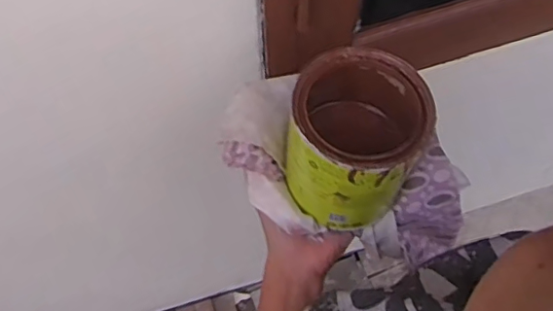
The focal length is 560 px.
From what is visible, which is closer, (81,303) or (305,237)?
(305,237)

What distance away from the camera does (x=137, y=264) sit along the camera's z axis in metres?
1.388

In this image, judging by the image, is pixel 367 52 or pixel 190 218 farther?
pixel 190 218

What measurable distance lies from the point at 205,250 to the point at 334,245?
977mm

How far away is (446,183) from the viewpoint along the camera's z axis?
49.6cm

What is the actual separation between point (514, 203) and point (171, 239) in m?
0.915

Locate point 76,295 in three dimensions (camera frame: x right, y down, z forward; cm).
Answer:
(-48.3, 34.0, 135.0)

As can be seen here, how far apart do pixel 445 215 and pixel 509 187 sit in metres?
1.078

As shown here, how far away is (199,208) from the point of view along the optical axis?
139.3 cm

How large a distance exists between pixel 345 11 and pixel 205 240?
3.087 feet

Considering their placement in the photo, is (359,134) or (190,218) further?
(190,218)

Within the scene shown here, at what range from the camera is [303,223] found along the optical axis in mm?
479

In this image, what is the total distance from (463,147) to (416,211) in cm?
101.6

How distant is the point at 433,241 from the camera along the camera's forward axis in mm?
562

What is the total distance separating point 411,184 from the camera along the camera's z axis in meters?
0.496

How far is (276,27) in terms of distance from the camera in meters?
0.547

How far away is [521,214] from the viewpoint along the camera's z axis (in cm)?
151.1

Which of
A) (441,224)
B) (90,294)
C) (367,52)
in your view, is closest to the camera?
(367,52)

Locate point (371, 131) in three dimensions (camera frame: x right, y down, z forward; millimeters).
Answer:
(84, -21, 493)

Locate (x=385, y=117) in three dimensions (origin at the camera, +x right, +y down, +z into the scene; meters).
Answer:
(0.095, -0.034, 0.489)

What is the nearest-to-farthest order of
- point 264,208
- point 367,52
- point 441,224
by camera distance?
point 367,52 < point 264,208 < point 441,224

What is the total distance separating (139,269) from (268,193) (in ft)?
3.319

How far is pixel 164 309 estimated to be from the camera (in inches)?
57.95
